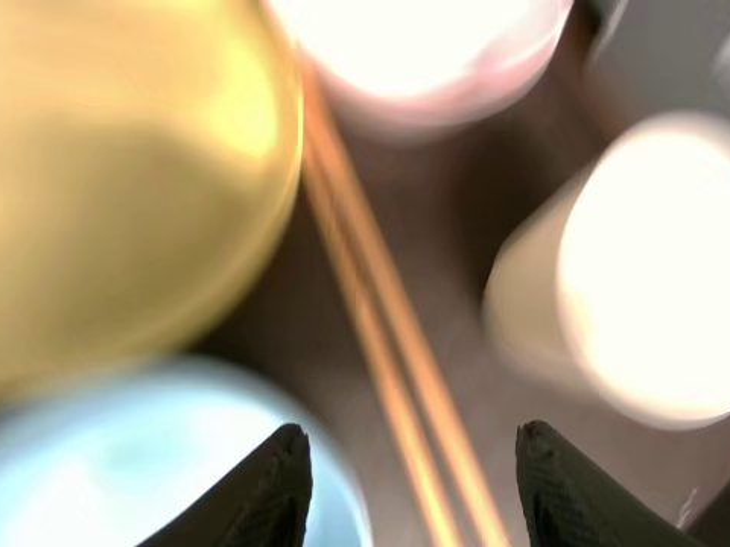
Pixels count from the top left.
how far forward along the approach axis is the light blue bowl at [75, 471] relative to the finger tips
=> roughly 4.2 cm
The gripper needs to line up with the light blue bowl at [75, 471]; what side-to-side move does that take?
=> left by 10.6 cm
